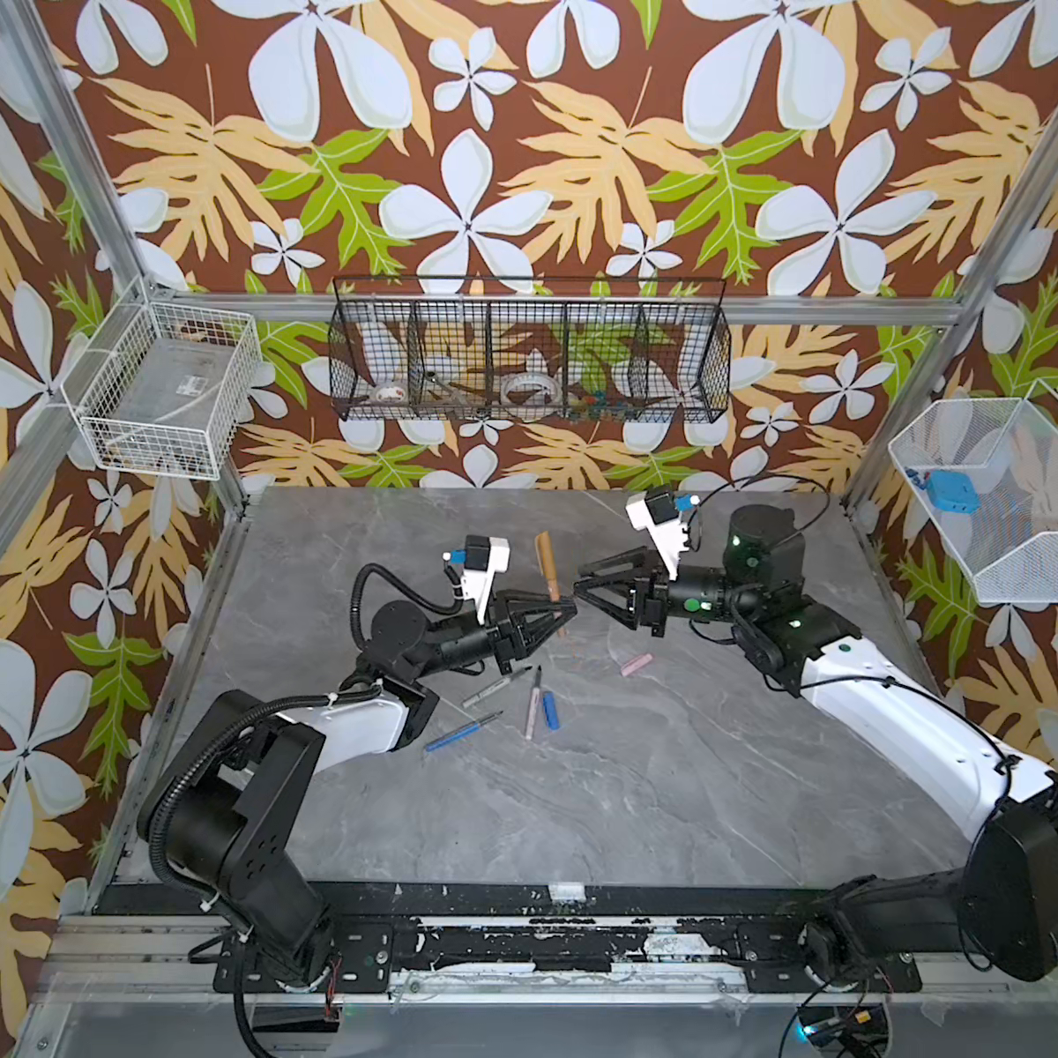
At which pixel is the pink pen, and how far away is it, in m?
(532, 723), 0.940 m
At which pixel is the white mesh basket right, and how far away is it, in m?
(1034, 536), 0.675 m
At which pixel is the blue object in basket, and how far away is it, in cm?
(953, 492), 87.1 cm
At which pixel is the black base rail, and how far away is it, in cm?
(481, 938), 77.3 cm
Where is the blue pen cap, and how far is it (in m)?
(549, 701), 0.963 m
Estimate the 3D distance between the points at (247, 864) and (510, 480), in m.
0.888
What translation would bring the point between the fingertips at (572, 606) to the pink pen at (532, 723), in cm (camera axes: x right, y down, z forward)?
-3.9, 18.4, 20.2
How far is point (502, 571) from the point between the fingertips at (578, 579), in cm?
8.9
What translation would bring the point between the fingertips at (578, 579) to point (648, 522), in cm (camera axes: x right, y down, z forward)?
6.3, -5.9, -6.8
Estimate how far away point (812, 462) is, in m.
1.211
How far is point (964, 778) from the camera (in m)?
0.456
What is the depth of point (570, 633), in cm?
104.7
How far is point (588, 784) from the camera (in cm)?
88.9
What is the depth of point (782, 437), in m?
1.160
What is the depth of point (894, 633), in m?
1.097
